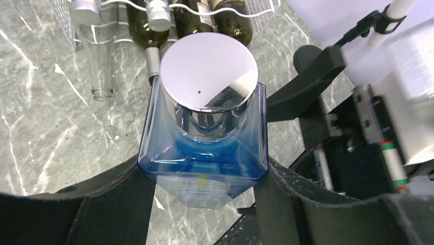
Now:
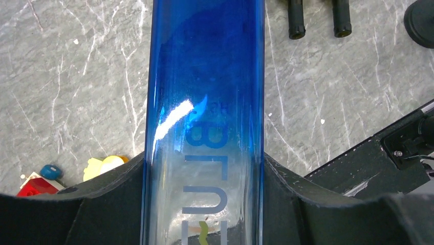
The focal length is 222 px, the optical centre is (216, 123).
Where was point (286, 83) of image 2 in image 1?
hidden
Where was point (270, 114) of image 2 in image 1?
hidden
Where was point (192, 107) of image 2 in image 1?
out of view
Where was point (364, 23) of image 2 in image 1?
[264, 67]
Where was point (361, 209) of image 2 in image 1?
on the gripper
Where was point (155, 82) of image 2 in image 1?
moved
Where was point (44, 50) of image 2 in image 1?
out of view
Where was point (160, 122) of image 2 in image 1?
moved
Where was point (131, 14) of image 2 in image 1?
[15, 74]
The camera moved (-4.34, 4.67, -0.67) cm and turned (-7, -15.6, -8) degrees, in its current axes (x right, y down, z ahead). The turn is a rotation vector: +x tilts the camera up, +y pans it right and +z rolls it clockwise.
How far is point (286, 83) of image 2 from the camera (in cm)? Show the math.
Match in image 1: hidden, so can't triangulate
Depth by eye: about 44.0 cm
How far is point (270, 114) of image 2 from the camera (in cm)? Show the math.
Match in image 1: hidden, so can't triangulate
Depth by eye: about 42.9 cm
